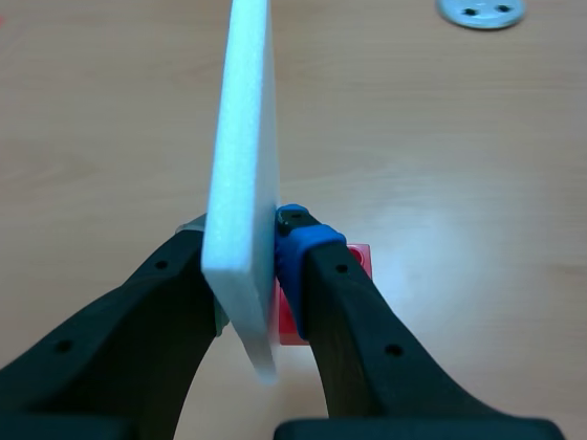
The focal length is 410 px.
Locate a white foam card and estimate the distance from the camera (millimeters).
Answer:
(245, 118), 77 millimeters

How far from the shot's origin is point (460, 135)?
29.8 cm

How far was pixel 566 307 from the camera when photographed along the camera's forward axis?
230 mm

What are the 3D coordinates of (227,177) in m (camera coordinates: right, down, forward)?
(-0.012, -0.008, 0.073)

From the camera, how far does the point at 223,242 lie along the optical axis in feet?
0.23

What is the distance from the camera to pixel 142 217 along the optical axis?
0.901 ft

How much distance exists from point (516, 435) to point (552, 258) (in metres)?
0.24

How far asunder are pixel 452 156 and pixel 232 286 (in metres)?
0.26

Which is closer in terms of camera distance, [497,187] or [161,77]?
[497,187]

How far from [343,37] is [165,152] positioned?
0.627 feet

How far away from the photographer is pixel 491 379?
21.2 centimetres

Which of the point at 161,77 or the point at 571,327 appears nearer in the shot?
the point at 571,327

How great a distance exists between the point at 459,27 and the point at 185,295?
37.6 centimetres

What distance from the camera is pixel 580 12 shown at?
1.207 feet

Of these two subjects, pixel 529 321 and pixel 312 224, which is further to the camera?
pixel 529 321

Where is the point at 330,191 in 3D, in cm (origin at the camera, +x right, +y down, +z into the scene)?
(2.5, -2.0, 27.9)

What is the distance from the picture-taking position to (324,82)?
0.34m

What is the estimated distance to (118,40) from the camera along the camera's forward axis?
1.237 ft
